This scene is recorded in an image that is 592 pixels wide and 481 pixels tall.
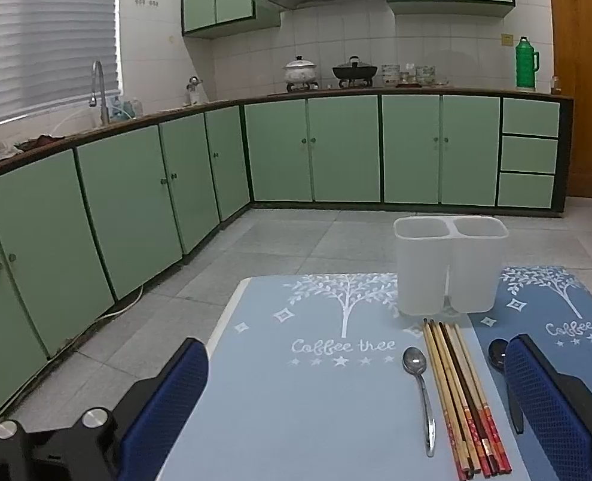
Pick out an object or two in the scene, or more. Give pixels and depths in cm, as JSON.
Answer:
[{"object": "metal spoon", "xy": [421, 395], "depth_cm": 35.8}, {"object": "white two-compartment holder", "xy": [451, 264], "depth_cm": 45.3}, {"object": "light blue mat", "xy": [297, 454], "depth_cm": 31.3}]

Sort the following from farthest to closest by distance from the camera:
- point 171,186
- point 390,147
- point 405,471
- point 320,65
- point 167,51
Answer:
1. point 320,65
2. point 167,51
3. point 390,147
4. point 171,186
5. point 405,471

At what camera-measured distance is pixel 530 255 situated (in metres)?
1.547

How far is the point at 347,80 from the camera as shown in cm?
229.5

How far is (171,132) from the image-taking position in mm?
1740

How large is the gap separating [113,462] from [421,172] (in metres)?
2.270

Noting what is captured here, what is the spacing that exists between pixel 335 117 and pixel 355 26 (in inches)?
33.76

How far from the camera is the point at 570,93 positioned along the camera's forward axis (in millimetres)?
1966

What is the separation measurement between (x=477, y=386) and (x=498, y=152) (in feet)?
6.450

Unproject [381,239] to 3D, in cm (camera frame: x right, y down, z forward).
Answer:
(45.9, -0.4, 193.1)

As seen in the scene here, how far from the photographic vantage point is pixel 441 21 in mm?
2129

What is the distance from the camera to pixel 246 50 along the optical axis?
8.961ft

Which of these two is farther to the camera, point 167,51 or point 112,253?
point 167,51

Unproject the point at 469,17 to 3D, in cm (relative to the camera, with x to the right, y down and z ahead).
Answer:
(116.6, -159.9, 203.9)

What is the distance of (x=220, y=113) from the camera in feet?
7.100

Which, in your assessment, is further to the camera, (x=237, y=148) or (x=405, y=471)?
(x=237, y=148)

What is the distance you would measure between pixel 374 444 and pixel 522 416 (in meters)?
0.157

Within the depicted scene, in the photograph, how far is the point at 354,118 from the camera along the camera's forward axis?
2.145 meters
